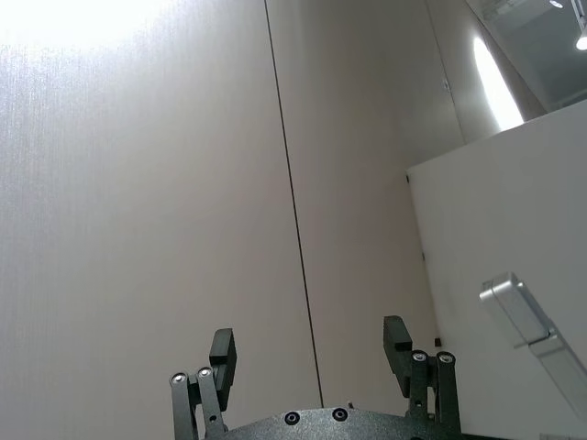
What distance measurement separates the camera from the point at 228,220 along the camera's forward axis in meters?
0.522

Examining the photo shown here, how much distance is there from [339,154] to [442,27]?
1209 mm

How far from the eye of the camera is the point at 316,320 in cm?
58.1

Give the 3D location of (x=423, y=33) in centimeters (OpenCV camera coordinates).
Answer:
(50.1, -70.8, 140.2)

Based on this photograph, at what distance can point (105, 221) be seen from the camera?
0.404 m

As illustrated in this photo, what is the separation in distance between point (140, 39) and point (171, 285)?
34.9 cm

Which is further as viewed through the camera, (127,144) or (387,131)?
(387,131)

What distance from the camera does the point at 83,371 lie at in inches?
13.60

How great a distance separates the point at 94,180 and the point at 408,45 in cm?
118.6

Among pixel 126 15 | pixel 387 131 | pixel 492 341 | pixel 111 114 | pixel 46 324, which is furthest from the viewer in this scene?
pixel 387 131

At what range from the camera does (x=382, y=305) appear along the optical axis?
0.715 meters

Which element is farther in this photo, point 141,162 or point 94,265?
point 141,162

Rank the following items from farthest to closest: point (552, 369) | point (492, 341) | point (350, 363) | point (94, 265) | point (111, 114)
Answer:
point (492, 341), point (350, 363), point (111, 114), point (94, 265), point (552, 369)

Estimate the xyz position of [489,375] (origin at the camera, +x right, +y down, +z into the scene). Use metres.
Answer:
(0.422, 0.350, 0.778)

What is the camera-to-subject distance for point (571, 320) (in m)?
0.688

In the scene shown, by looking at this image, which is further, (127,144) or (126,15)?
(126,15)

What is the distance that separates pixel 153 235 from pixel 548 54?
3.479 m

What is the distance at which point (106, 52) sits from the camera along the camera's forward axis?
1.528 ft

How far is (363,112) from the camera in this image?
2.931 ft

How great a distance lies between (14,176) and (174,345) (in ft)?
0.796

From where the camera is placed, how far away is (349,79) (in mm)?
891

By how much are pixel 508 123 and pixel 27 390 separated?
226.2 centimetres

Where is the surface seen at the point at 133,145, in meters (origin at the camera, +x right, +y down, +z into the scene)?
(-0.205, -0.088, 0.456)
